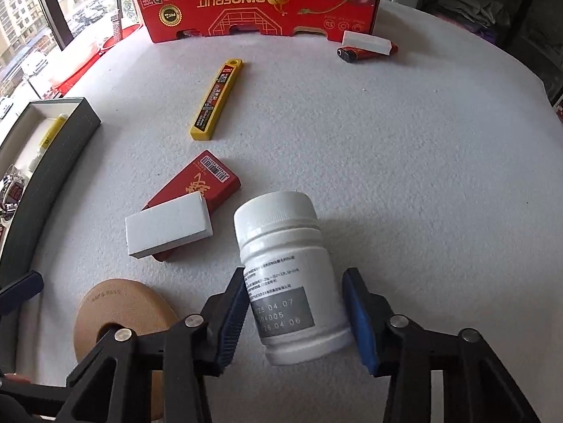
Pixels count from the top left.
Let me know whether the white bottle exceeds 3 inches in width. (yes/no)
No
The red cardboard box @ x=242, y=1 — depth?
About 7.5 inches from the camera.
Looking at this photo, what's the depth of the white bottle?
I'd say 3.4 inches.
